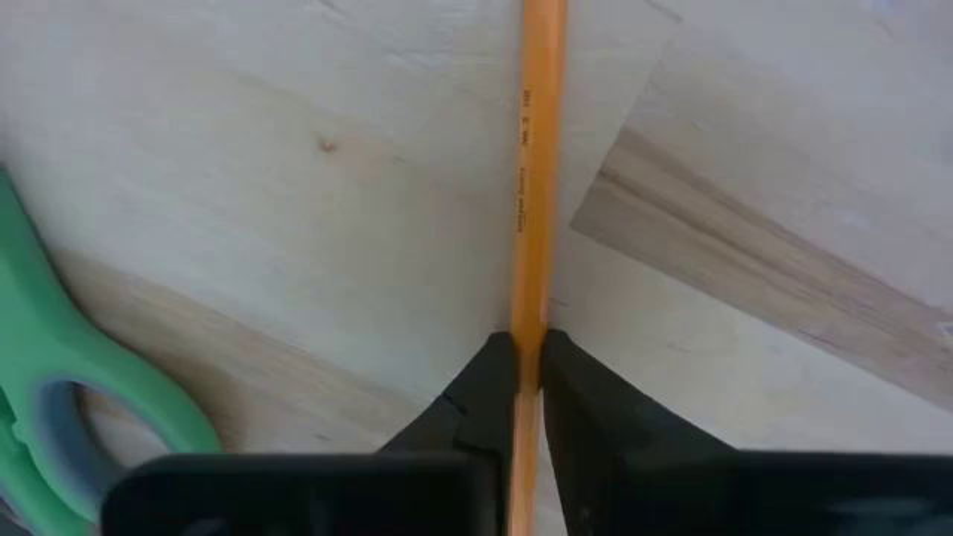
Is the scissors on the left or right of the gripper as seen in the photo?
My answer: left.
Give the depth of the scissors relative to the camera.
The scissors sits about 0.096 m away.
